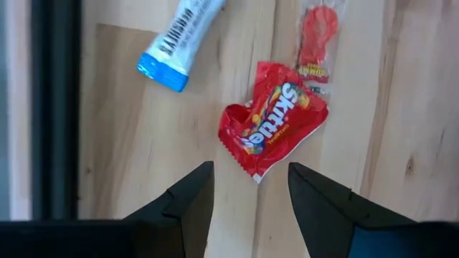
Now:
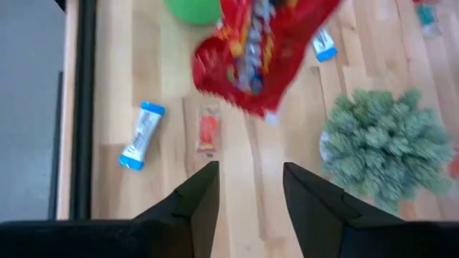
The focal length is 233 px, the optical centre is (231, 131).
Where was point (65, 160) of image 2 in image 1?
[20, 38]
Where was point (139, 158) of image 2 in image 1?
[181, 66]
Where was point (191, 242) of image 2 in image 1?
on the gripper
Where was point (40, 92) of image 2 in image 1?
out of view
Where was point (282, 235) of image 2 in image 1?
hidden
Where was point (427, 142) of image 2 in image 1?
out of view
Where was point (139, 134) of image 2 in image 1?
[188, 12]
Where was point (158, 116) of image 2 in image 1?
out of view
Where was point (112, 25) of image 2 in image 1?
out of view
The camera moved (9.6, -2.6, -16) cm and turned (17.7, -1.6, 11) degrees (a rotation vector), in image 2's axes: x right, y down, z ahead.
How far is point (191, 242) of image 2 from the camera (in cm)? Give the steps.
Same point in image 1: it moves with the camera, so can't triangulate
Estimated depth ≈ 5.8 cm
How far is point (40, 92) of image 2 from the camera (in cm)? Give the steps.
Same point in image 1: out of view, so can't triangulate
Estimated depth ≈ 112.1 cm
